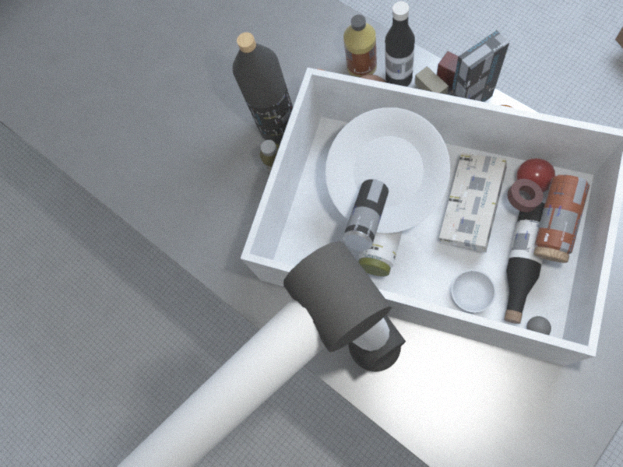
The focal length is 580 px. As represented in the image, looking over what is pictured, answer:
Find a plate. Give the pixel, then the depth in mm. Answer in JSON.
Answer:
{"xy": [392, 162], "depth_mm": 1089}

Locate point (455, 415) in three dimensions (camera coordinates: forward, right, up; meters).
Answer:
(1.061, 0.263, -0.333)

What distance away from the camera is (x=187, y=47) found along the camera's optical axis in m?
1.388

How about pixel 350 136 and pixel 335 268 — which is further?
pixel 350 136

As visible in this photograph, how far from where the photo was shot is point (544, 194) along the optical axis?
3.813 feet

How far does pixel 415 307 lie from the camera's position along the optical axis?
3.179 feet

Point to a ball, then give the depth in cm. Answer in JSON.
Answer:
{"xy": [539, 325], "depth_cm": 104.6}

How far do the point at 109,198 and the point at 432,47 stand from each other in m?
1.400

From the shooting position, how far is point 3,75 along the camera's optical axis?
1434mm

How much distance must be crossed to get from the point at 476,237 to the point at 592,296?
231 mm

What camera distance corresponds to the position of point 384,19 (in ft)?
7.316

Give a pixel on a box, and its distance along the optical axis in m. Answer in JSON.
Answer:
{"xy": [473, 201], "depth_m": 1.125}

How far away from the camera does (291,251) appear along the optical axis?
119.4 centimetres

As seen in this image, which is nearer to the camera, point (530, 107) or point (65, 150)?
point (65, 150)

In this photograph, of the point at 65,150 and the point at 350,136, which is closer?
the point at 350,136

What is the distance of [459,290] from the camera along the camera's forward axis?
44.11 inches

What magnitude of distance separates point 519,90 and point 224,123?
4.045 ft

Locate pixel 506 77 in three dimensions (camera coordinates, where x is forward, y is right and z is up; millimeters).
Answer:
(2087, 704, 563)

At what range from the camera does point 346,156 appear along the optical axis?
1.110 metres

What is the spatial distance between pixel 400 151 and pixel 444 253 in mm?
227
